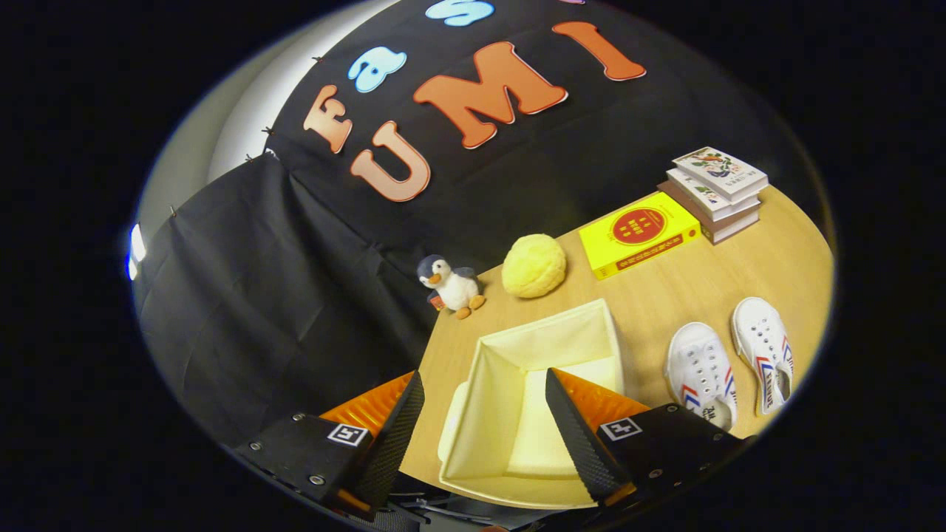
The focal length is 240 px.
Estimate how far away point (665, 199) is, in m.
0.44
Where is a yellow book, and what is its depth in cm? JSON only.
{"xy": [648, 226], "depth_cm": 43.5}
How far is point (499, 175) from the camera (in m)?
0.70
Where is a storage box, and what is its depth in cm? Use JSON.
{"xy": [500, 449], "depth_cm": 27.7}
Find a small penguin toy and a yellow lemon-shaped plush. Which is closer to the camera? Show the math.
Small penguin toy: pixel (451, 281), depth ≈ 69.9 cm
Yellow lemon-shaped plush: pixel (533, 264), depth ≈ 51.7 cm
Depths: 51.7 < 69.9
Answer: yellow lemon-shaped plush
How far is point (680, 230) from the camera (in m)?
0.36
